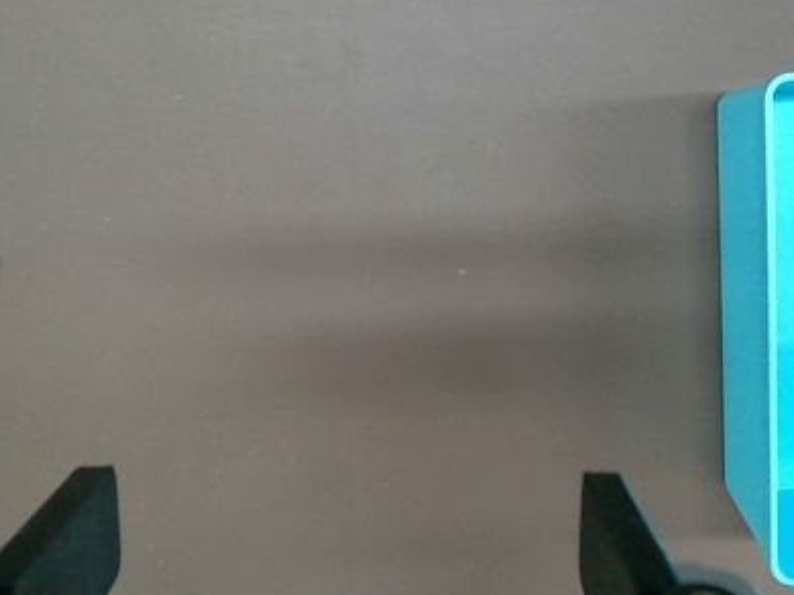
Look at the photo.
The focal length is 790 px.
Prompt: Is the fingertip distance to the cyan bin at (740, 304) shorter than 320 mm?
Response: No.

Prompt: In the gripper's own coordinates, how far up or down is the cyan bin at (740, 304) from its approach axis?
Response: Down: 51 mm.

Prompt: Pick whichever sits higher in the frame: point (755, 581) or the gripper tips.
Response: The gripper tips.

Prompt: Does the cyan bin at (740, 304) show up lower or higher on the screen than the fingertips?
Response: Higher.

